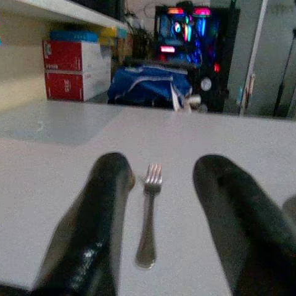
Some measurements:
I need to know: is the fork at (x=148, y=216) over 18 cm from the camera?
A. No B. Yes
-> B. Yes
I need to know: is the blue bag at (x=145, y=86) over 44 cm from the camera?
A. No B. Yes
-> B. Yes
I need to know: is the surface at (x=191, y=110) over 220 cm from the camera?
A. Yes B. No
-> B. No
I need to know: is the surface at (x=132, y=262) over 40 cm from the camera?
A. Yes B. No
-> B. No
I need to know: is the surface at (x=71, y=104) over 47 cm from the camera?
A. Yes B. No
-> A. Yes
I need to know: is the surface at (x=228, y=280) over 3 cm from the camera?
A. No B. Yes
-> B. Yes
